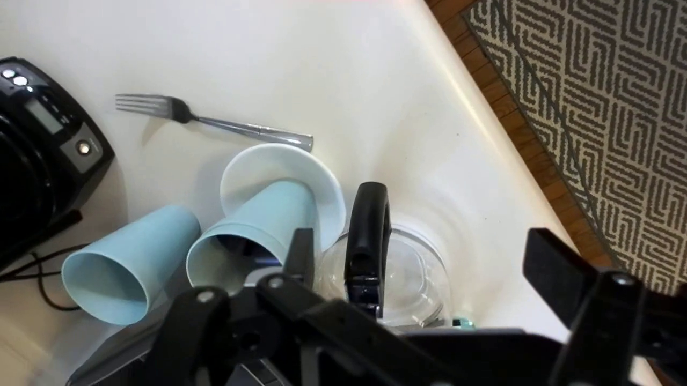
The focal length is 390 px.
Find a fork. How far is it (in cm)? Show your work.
Pixel: (161, 106)
Edge pixels: (115, 96), (312, 140)
Size in the image = √((312 - 115)² + (140 - 96)²) = 202 px
True size ≈ 22.9 cm
Distance from the camera = focal length · true size / size in the image = 390 · 22.9 / 202 = 44.2 cm
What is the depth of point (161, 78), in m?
0.417
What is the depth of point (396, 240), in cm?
43.0
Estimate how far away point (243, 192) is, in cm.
42.1
